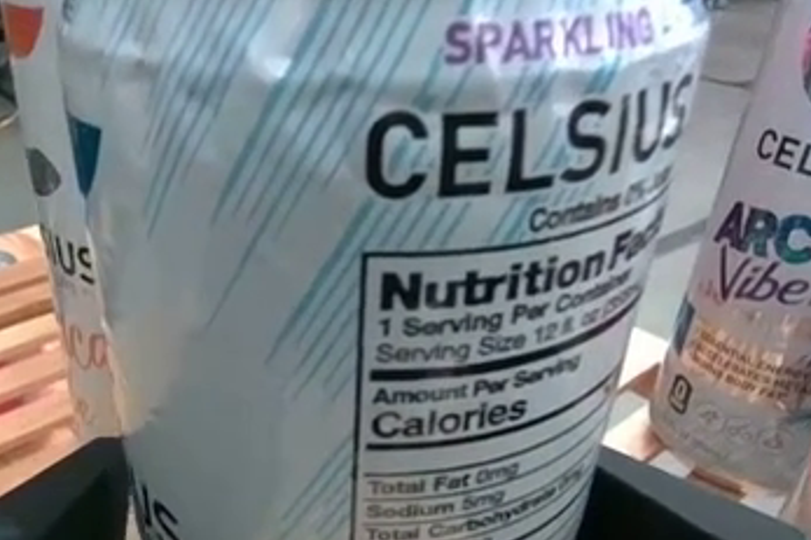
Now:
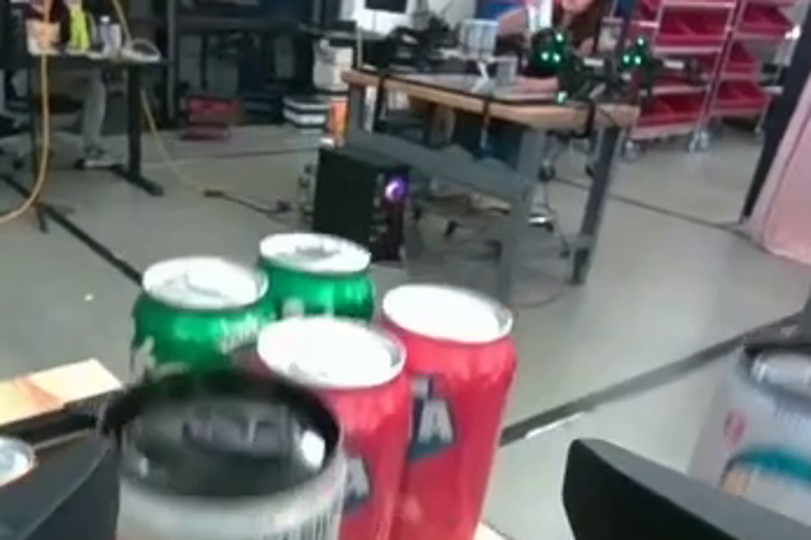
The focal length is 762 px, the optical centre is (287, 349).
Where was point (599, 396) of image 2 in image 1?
hidden
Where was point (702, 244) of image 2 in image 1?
[720, 105]
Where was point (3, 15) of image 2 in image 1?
out of view
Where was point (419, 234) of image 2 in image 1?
hidden
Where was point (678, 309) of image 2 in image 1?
[697, 172]
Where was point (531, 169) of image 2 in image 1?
hidden
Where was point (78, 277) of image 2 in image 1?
hidden
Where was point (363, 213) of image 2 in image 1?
hidden
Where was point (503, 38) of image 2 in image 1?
out of view
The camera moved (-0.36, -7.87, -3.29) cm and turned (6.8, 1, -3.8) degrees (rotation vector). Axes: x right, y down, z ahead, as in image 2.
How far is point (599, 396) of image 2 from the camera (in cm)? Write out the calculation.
Match in image 1: hidden, so can't triangulate
Depth by eye ≈ 268.3 cm
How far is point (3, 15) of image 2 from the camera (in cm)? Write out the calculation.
Match in image 1: out of view, so can't triangulate
Depth by eye ≈ 380.8 cm
